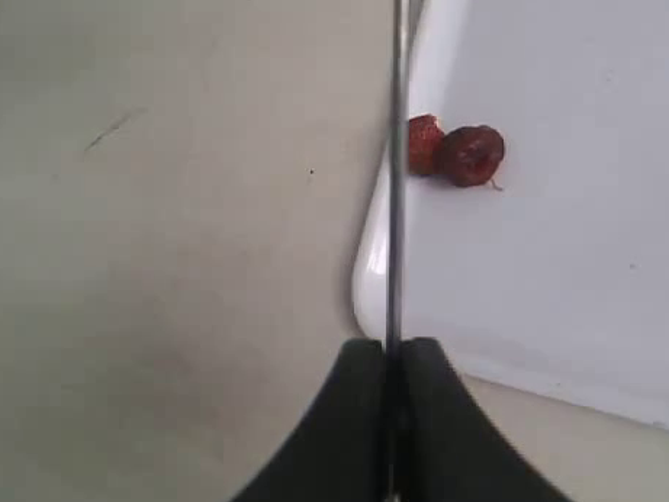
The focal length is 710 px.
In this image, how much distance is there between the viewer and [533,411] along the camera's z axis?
255 millimetres

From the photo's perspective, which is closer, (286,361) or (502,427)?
(502,427)

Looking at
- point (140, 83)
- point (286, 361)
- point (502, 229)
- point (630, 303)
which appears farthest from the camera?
point (140, 83)

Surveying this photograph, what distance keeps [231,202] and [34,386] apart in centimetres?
18.2

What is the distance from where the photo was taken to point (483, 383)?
0.27m

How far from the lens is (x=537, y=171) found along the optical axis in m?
0.28

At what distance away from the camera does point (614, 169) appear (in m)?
0.26

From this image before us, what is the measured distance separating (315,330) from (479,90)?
0.13 m

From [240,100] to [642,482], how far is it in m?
0.28

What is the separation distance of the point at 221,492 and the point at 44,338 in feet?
0.63

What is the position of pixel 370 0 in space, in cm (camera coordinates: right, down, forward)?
(1.9, -13.0, 36.3)

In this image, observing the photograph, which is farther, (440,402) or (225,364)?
(225,364)

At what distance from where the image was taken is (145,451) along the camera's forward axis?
382 millimetres

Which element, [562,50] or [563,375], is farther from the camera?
[562,50]

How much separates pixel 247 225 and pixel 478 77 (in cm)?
14.5

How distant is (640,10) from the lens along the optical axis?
264mm

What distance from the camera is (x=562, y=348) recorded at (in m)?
0.25

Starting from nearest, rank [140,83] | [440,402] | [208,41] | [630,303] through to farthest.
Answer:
[440,402], [630,303], [208,41], [140,83]

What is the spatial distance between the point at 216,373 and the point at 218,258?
0.06m

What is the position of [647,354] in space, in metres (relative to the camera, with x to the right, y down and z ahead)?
(0.103, 0.034, 0.234)

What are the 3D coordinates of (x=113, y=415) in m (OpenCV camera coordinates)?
(-0.118, 0.088, 0.406)

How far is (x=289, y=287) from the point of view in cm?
34.7

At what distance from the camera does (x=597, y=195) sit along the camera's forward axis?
258 mm
